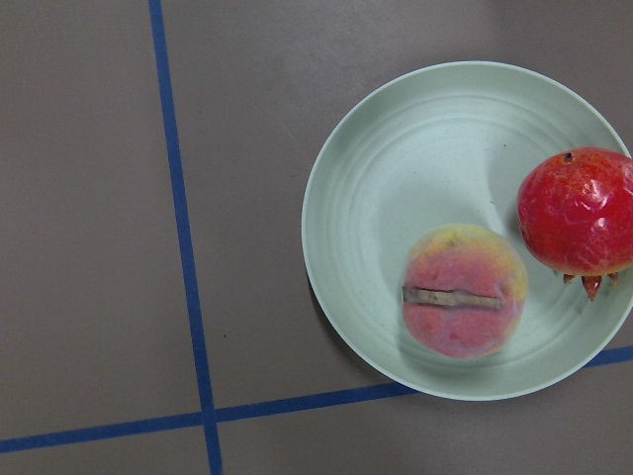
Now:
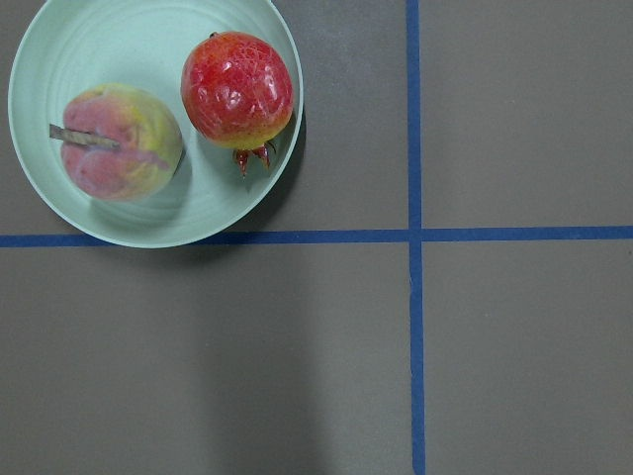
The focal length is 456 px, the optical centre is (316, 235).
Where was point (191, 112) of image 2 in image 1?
[560, 248]
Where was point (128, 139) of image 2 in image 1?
[505, 293]
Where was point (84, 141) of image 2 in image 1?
[454, 302]
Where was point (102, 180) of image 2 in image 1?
[477, 343]
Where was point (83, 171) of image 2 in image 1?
[453, 336]
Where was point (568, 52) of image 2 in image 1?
out of view
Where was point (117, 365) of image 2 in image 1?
out of view
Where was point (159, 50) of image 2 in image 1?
[442, 168]
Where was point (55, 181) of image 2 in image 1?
[364, 335]
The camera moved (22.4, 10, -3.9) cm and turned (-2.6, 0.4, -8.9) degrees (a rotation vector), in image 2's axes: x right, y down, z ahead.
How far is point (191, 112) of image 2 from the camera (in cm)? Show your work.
In image 1: (560, 248)
Lens distortion: small
Without the rotation = (560, 248) rotated by (2.6, -0.4, 8.9) degrees = (552, 265)
Parallax in x = 552 - 191 = 361 px
Pixels from centre = 552 - 316 = 236 px
Depth = (focal length · move right - pixels from centre · move ahead) / parallax = (456 · 22.4 - 236 · (-3.9)) / 361 = (10214.4 - (-920.4)) / 361 = 11134.8 / 361 = 30.8 cm
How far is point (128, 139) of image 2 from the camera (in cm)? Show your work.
In image 1: (505, 293)
Lens distortion: small
Without the rotation = (505, 293) rotated by (2.6, -0.4, 8.9) degrees = (491, 300)
Parallax in x = 491 - 128 = 363 px
Pixels from centre = 491 - 316 = 175 px
Depth = (focal length · move right - pixels from centre · move ahead) / parallax = (456 · 22.4 - 175 · (-3.9)) / 363 = (10214.4 - (-682.5)) / 363 = 10896.9 / 363 = 30.0 cm
